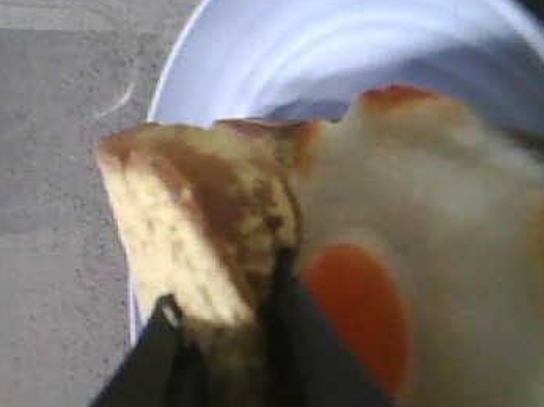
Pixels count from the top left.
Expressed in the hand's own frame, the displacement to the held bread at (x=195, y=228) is 5 mm left, 27 mm up and 13 mm back.
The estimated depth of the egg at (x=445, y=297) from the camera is 114 mm.
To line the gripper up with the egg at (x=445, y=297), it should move 31 mm right and 9 mm up.
